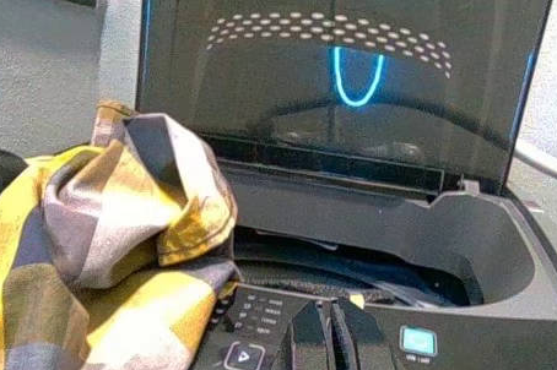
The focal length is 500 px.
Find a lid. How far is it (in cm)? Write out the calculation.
Pixel: (368, 33)
Endpoints: (141, 75), (530, 75)
Size in pixels = 530 - 141 = 389 px
True size ≈ 42.5 cm
Distance = focal length × true size / size in pixels = 500 × 42.5 / 389 = 54.6 cm
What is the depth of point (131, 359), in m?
0.179
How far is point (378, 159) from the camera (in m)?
0.545
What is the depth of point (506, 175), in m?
0.514
